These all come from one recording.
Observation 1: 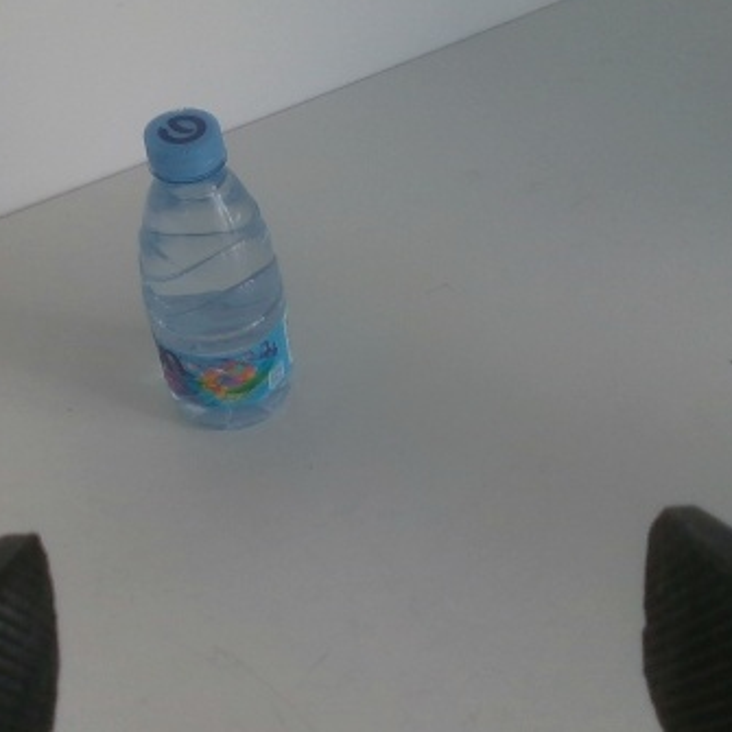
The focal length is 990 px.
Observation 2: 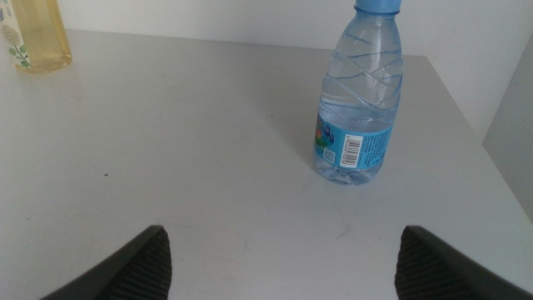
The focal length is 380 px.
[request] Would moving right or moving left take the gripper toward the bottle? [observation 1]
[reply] Left
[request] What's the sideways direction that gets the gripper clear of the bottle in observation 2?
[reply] Left
